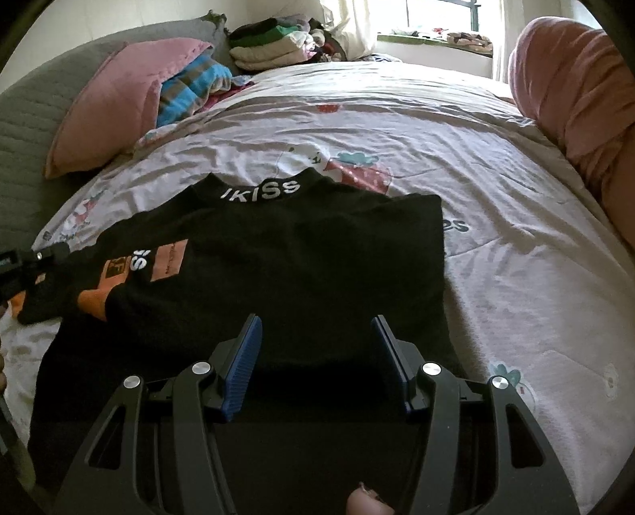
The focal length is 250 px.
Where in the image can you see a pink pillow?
(117, 100)

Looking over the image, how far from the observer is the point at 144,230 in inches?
10.08

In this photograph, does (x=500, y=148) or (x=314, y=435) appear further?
(x=500, y=148)

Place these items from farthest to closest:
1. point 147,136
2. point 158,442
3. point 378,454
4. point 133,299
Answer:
point 147,136, point 133,299, point 378,454, point 158,442

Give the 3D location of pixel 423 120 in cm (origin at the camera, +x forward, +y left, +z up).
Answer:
(36.9, -19.2, 24.9)

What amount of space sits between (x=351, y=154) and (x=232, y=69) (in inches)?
60.97

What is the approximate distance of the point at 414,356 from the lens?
3.28 inches

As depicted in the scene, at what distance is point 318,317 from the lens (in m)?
0.16

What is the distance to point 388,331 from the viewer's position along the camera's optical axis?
0.10 meters

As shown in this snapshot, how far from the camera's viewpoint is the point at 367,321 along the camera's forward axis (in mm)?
151

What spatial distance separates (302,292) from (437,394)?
0.409 ft

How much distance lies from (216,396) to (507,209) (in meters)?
0.30

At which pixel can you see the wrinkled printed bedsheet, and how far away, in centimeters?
[499, 165], 26.7 centimeters

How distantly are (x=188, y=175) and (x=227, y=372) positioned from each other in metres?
0.36

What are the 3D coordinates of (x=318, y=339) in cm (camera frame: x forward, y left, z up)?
(14.9, -0.1, -5.2)

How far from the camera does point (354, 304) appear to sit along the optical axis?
0.527ft

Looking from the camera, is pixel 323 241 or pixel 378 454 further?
pixel 323 241

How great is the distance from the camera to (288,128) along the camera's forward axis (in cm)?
39.6

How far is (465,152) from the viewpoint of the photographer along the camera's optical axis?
0.952ft
